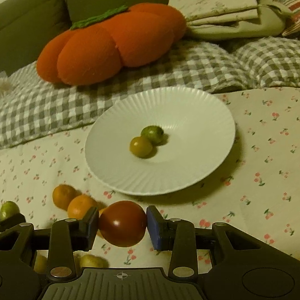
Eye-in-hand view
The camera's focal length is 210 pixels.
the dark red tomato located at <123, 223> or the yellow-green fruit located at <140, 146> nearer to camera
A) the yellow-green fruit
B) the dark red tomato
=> B
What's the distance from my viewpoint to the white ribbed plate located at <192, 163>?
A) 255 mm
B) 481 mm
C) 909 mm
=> A
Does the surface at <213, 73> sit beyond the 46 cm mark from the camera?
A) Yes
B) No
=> B
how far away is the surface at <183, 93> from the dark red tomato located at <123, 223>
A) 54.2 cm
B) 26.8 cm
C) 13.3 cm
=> B
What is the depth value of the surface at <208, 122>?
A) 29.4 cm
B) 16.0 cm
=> A
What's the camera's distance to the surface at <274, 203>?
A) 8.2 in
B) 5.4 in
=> A
